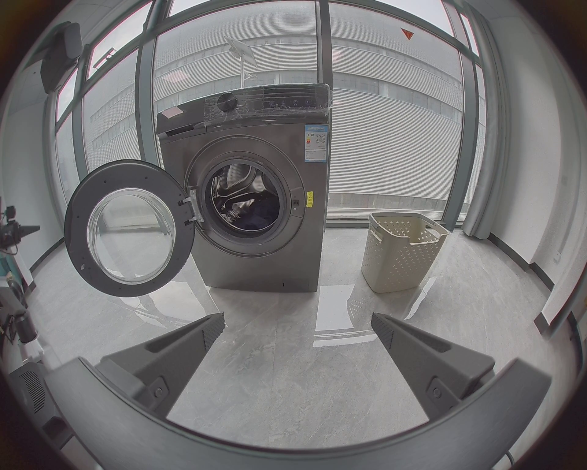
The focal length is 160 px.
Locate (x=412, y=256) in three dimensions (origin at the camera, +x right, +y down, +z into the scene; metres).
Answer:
(0.537, 0.100, 0.611)

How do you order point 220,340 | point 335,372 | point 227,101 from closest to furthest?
point 227,101 → point 335,372 → point 220,340

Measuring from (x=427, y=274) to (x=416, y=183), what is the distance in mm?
871

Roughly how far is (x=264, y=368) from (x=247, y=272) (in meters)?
0.41

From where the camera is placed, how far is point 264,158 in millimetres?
461

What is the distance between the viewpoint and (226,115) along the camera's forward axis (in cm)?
37.9

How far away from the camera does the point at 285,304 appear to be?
0.72 m

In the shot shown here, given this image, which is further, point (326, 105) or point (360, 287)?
point (360, 287)

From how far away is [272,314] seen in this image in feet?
2.20

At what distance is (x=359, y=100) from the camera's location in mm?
875

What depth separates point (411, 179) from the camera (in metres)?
1.19

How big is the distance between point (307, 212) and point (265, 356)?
0.56 meters

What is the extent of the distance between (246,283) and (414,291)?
2.975 feet

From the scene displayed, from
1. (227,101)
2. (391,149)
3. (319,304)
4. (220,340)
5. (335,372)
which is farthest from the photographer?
(391,149)

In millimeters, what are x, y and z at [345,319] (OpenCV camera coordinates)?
(228, 377, 633)

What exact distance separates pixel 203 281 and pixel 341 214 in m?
1.19

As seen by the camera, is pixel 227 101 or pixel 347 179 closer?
pixel 227 101

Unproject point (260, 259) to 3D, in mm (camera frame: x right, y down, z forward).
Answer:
(-137, 102, 657)

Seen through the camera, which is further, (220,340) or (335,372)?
(220,340)

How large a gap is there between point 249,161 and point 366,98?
1.08 meters

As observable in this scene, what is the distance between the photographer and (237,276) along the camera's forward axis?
71.9 centimetres

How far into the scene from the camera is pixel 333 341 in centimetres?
54.9

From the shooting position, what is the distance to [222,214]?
61.7 cm
